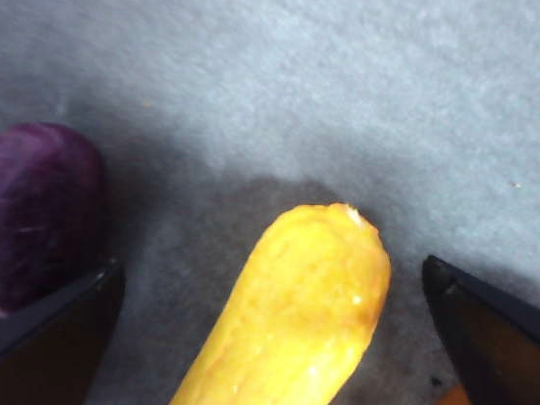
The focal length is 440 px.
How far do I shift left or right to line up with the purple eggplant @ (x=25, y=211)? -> Left 2.8in.
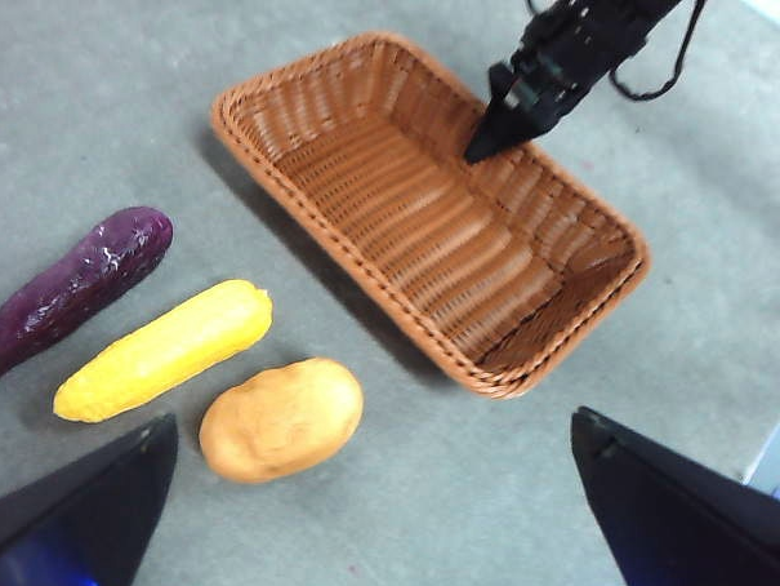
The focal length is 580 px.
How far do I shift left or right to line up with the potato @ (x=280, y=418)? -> Left 2.0in.
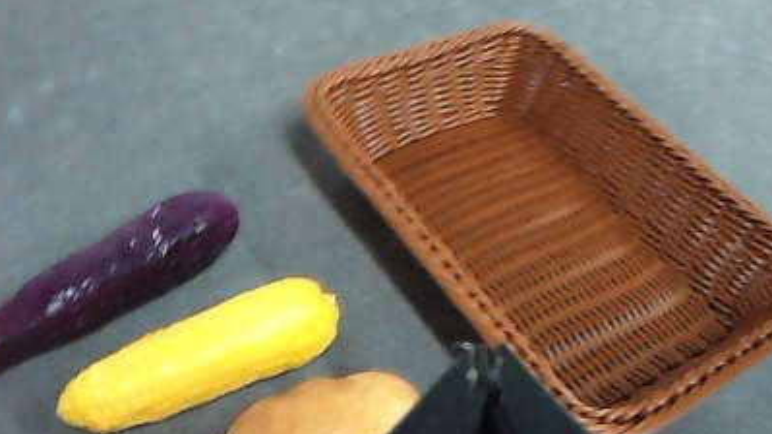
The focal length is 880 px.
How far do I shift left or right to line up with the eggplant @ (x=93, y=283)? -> Left 7.8in.
